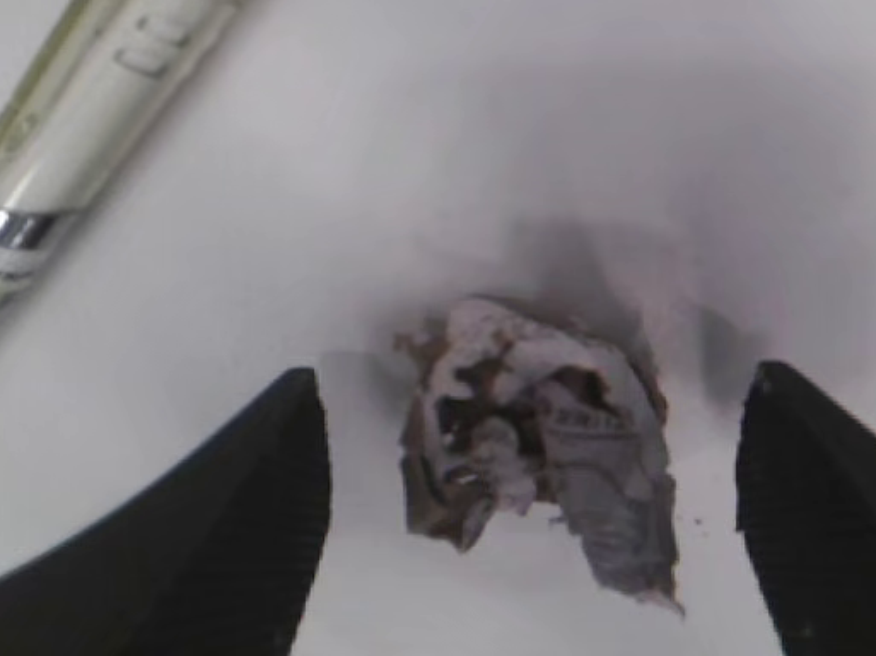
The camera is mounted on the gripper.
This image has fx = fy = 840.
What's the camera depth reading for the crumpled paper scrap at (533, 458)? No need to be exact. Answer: approx. 11 centimeters
